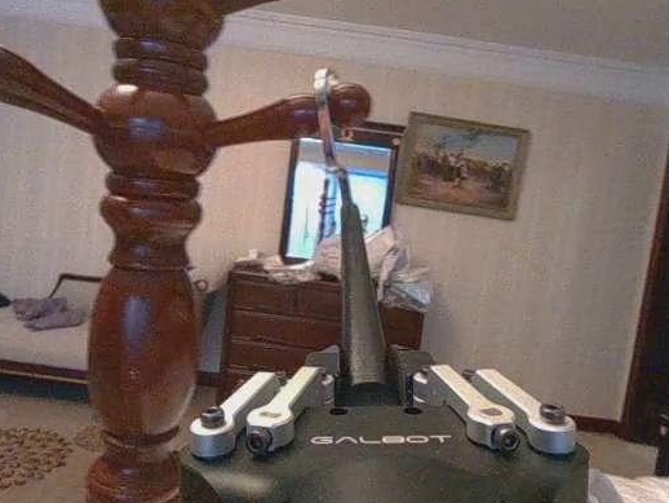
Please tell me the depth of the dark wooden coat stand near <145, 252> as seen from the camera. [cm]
36
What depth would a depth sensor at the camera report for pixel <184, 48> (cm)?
35
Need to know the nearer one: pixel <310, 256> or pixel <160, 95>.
pixel <160, 95>
